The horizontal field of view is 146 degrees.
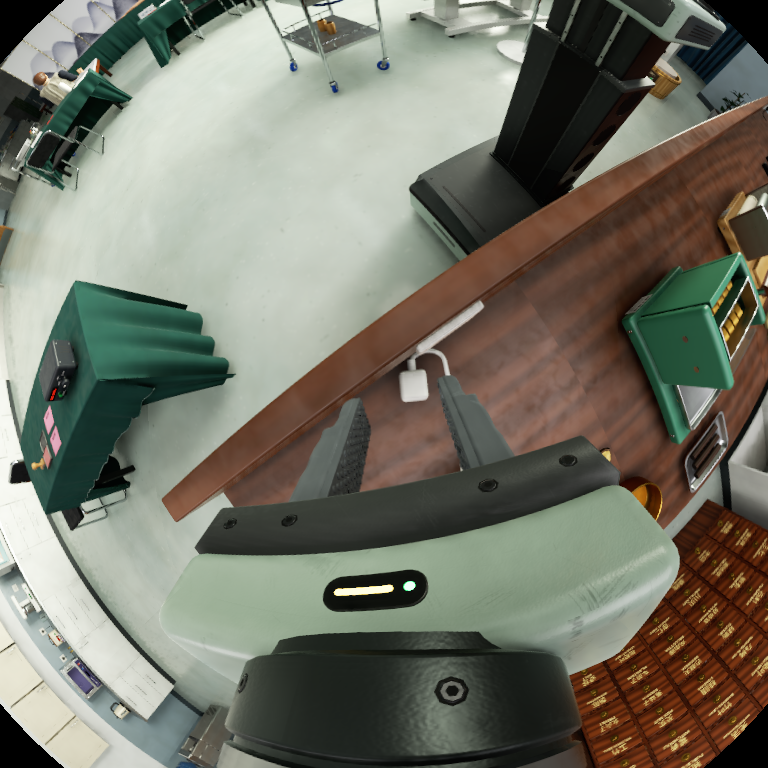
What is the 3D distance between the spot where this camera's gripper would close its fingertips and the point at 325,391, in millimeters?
129

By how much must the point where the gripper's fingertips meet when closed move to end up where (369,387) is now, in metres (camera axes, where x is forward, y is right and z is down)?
(0.250, -0.033, -0.008)

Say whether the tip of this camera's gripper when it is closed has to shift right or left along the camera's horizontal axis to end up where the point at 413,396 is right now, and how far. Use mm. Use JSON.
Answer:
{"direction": "right", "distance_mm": 26}

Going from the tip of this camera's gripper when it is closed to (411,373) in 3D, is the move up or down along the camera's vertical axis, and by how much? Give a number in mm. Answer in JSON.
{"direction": "up", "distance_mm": 27}

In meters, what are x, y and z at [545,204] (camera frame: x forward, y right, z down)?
(0.902, 0.623, -0.692)

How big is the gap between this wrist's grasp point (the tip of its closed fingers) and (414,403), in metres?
0.247

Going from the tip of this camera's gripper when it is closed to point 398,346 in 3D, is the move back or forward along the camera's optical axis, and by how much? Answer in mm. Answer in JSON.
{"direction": "forward", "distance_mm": 98}

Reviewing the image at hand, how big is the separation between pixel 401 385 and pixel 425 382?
0.031 meters

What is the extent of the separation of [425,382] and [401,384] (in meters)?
0.031

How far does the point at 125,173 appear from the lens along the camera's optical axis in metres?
1.421

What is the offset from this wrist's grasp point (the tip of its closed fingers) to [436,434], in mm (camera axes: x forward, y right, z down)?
(244, 65, 60)

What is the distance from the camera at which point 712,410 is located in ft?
1.184

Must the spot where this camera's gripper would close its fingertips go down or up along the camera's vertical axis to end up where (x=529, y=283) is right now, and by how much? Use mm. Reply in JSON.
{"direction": "up", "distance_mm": 165}

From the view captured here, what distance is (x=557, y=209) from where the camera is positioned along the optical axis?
25.5cm

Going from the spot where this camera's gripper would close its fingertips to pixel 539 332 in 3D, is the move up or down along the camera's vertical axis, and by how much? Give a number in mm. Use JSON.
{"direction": "up", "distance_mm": 90}

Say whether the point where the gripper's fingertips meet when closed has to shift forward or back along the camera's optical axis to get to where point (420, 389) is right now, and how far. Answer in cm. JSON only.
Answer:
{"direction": "forward", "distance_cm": 19.9}

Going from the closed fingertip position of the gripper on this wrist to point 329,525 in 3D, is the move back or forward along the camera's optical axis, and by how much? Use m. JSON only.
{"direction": "back", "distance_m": 0.120}

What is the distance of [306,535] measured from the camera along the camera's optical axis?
6.3 cm

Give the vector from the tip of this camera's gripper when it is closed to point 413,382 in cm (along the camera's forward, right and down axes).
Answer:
(20.2, 2.6, -1.5)

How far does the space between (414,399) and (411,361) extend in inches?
1.98
